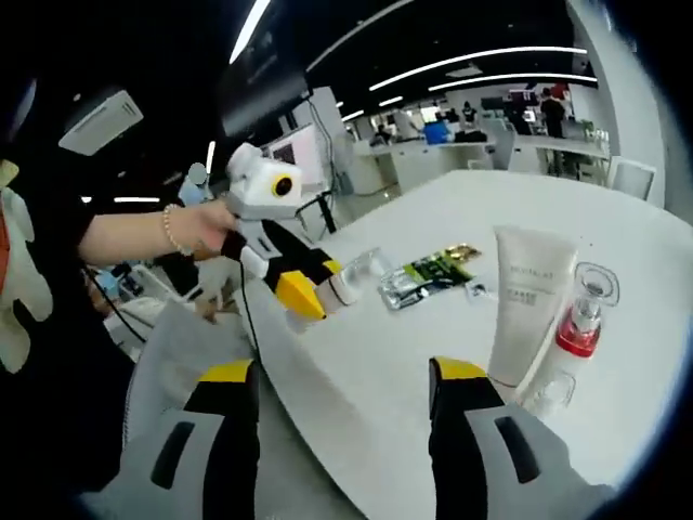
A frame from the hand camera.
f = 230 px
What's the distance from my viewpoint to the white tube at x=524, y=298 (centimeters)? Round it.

Approximately 12cm.

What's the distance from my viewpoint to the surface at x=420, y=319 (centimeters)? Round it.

Approximately 33cm.

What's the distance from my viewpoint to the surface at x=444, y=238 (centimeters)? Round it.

Approximately 51cm.

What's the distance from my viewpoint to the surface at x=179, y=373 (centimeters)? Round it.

Approximately 22cm.

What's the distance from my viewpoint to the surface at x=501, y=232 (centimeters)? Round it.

Approximately 12cm.

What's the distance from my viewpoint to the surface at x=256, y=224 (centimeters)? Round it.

Approximately 23cm.

